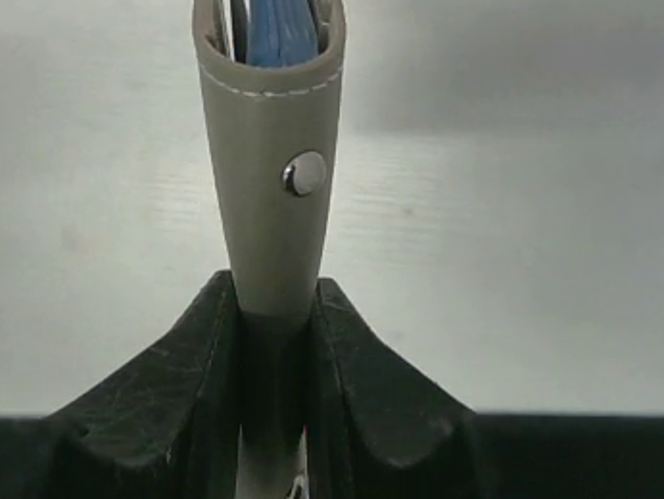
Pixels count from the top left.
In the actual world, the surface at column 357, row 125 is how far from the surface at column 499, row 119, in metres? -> 0.052 metres
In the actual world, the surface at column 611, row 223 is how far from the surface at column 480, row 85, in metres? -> 0.069 metres
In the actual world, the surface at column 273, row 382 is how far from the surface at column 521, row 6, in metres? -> 0.184 metres
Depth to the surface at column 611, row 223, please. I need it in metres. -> 0.279 metres
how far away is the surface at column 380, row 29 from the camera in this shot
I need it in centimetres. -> 27.0 centimetres
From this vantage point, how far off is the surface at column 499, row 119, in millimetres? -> 273 millimetres
